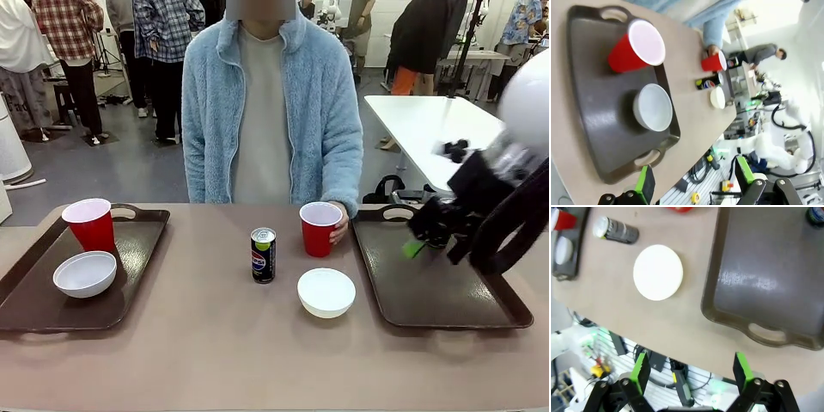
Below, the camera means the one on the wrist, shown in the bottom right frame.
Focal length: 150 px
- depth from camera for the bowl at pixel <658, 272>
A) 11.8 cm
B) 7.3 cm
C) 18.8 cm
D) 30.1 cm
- D
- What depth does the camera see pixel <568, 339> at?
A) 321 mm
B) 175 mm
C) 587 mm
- C
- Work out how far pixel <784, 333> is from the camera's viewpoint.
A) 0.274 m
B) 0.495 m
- A
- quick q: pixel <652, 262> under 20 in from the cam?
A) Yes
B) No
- A
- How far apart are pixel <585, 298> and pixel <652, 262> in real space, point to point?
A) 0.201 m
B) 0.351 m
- B
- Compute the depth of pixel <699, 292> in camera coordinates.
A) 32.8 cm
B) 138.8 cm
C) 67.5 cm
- A
